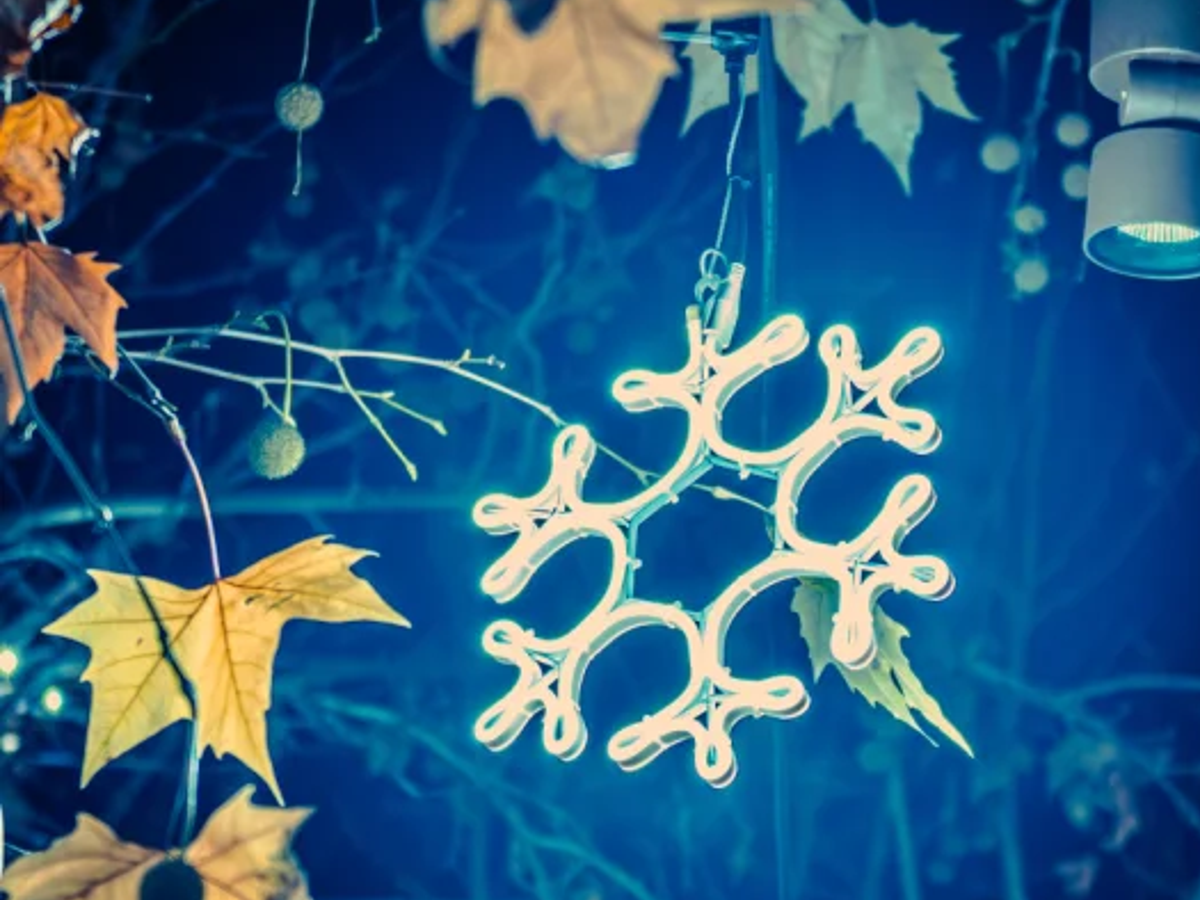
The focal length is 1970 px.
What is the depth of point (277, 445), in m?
1.54
